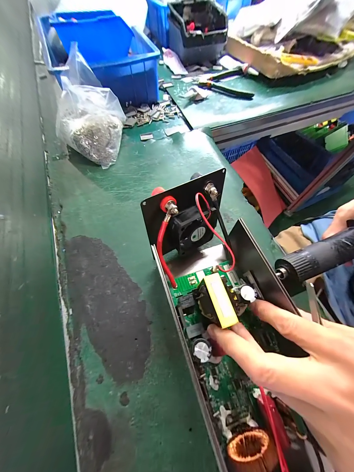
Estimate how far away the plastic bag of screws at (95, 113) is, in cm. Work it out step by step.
Edge pixels: (73, 42), (106, 168)
True size ≈ 21.5 cm
Size in pixels = √((106 − 73)² + (168 − 42)²) = 130 px
Focal length ≈ 170 px
Distance from the camera = focal length × true size / size in pixels = 170 × 21.5 / 130 = 28.1 cm
